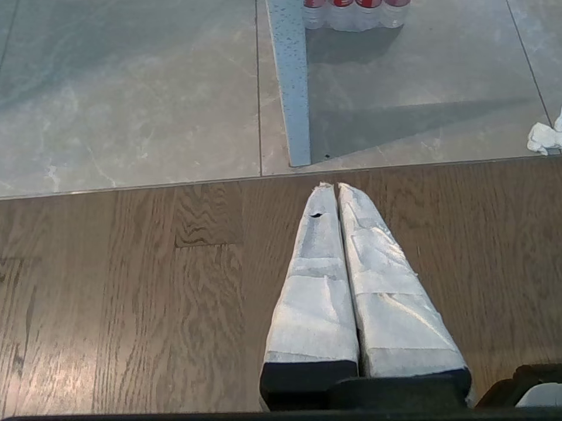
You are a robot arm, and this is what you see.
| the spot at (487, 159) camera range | 76.6 centimeters. |
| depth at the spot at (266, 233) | 74.6 centimeters. |
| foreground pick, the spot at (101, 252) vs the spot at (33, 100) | The spot at (101, 252). |
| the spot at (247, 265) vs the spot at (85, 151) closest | The spot at (247, 265). |
